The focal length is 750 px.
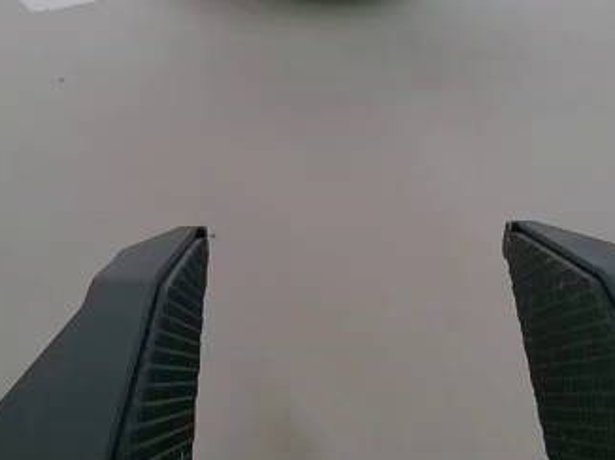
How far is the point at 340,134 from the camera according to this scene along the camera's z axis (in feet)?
0.71

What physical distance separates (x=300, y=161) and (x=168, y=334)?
132mm

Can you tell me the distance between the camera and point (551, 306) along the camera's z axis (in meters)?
0.09

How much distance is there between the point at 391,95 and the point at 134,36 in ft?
0.29

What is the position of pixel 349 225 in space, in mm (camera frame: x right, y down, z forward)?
(10, -1, 187)

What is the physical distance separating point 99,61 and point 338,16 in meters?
0.09

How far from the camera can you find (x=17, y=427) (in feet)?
0.21

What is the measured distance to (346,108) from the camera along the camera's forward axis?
22.6 cm

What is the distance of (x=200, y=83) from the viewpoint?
22.8cm

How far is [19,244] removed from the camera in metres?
0.17

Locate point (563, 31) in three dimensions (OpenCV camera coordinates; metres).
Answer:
(0.098, -0.077, 0.283)

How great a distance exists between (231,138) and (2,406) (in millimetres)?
149

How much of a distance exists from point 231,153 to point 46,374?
0.459 feet

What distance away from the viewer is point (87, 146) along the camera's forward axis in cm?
19.9

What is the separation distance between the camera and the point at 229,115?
0.709 feet

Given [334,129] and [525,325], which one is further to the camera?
[334,129]

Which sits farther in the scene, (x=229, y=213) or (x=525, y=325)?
(x=229, y=213)

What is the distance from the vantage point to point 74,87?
21.9 centimetres

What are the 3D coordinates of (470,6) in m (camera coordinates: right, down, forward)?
(0.064, -0.088, 0.289)

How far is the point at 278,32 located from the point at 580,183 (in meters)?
0.11
